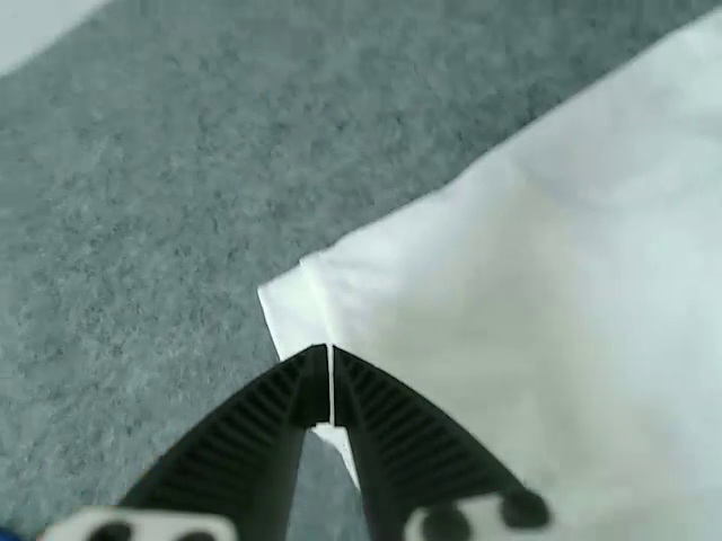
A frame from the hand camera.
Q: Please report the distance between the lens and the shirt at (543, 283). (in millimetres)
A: roughly 189 millimetres
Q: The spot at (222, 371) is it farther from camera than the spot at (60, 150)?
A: no
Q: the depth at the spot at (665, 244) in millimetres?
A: roughly 180 millimetres
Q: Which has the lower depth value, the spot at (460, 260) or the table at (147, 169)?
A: the spot at (460, 260)
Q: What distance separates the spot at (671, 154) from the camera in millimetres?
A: roughly 191 millimetres
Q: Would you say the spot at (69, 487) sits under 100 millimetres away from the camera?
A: no
